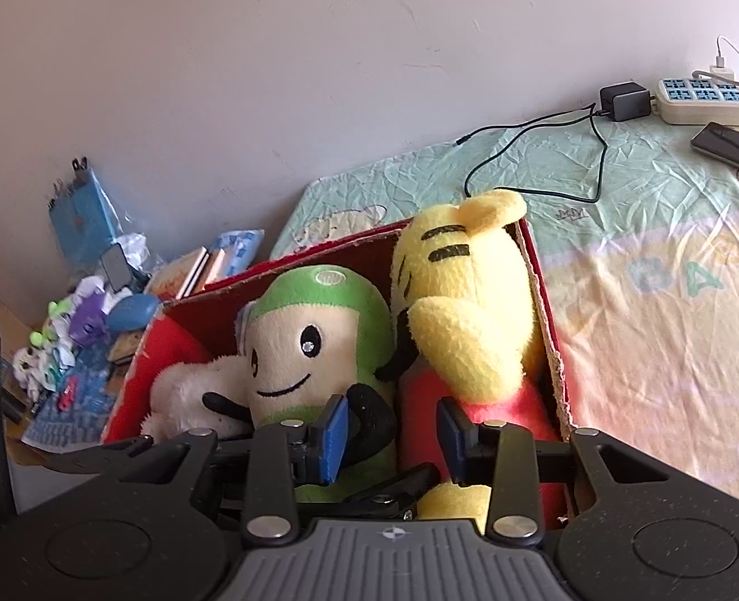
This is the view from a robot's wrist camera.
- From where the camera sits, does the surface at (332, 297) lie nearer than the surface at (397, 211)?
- Yes.
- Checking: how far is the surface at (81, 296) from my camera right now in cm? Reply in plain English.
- Roughly 74.7 cm from the viewpoint.
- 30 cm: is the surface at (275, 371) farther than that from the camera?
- No.
